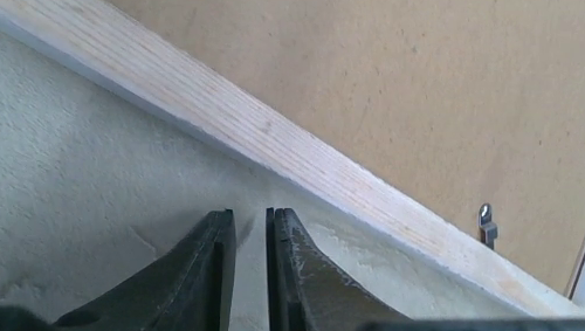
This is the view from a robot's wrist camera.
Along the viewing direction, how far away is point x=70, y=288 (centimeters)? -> About 13.0 centimeters.
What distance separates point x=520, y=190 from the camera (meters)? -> About 0.224 meters.
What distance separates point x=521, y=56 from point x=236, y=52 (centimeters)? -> About 13.3 centimeters.
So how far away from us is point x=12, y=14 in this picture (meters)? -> About 0.099 meters.
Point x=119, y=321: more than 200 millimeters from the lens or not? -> No.
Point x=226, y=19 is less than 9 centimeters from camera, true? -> No.
